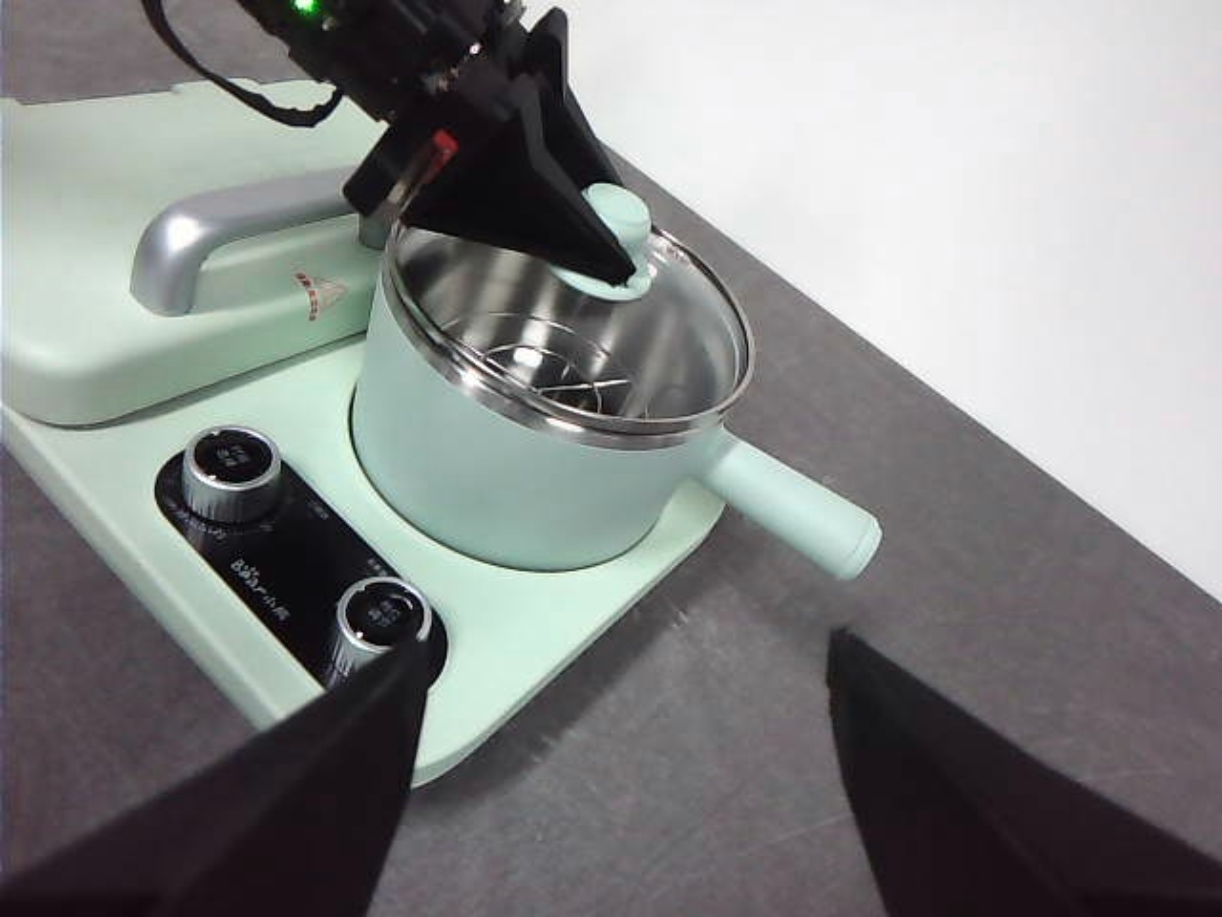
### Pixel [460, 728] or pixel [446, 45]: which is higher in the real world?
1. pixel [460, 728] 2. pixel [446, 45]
2. pixel [446, 45]

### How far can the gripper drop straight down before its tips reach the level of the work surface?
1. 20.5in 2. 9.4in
2. 9.4in

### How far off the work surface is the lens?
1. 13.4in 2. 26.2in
1. 13.4in

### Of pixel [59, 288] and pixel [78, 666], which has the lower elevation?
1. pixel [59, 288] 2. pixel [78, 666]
2. pixel [78, 666]

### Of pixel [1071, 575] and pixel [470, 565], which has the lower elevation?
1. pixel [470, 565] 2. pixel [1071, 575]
2. pixel [1071, 575]

